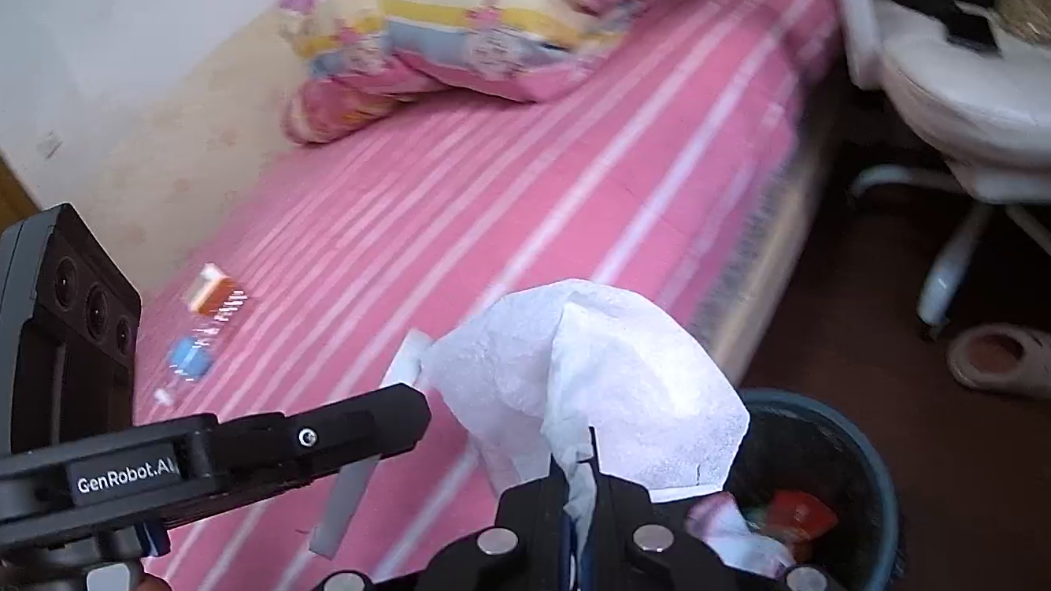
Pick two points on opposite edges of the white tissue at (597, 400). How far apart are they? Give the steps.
True size ≈ 7.5 cm
Endpoints: (489, 478), (689, 336)
Size in pixels = sqrt((689 - 489)^2 + (478 - 336)^2) = 245 px
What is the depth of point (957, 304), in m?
0.66
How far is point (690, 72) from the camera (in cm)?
50.2
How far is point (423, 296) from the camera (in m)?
0.41
